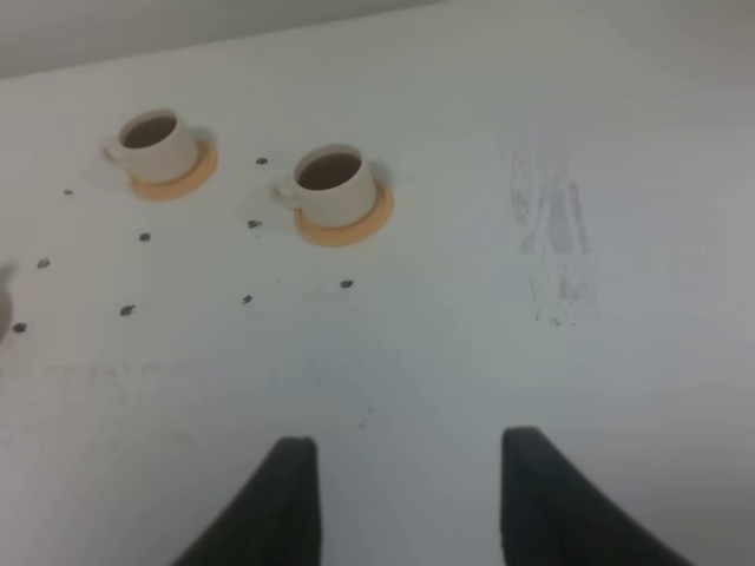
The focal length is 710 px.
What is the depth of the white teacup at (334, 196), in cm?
51.3
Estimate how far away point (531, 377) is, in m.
0.402
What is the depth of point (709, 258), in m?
0.428
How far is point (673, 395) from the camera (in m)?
0.377
